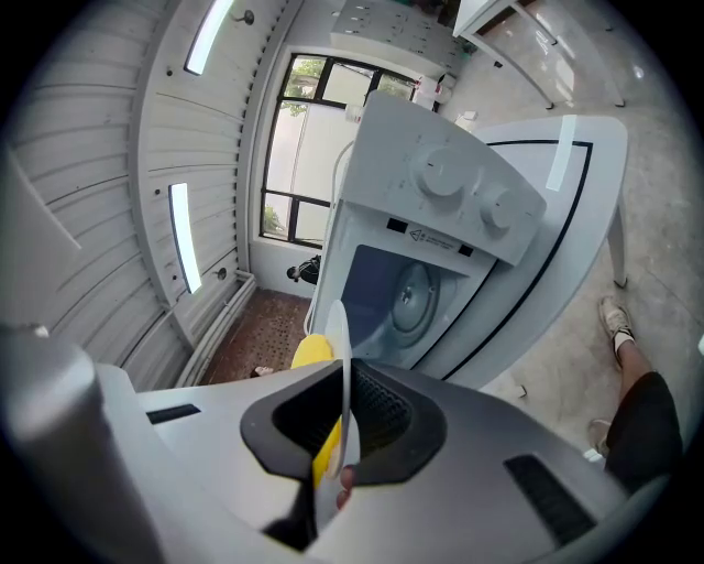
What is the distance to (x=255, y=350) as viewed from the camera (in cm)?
236.1

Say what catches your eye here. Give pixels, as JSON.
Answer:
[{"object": "corn", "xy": [310, 350]}, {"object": "plate", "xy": [339, 354]}]

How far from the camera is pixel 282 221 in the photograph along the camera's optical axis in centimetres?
307.4

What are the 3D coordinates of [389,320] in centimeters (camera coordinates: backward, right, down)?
(-45.4, 10.7, 11.2)

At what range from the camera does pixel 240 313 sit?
9.344ft

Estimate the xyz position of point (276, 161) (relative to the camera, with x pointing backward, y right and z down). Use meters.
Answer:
(-2.477, -1.359, -2.151)

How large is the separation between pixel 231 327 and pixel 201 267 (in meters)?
1.179

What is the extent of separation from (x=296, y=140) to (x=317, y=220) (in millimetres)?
1523

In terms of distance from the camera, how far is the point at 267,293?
3.511 metres

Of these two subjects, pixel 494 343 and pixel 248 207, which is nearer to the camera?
pixel 494 343

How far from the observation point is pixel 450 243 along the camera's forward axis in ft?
0.616

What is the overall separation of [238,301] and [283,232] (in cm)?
160.0

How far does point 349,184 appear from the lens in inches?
5.13

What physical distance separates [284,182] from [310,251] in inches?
55.56

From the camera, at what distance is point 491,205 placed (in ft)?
0.411

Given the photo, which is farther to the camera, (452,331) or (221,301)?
(221,301)

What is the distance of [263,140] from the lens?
2102mm
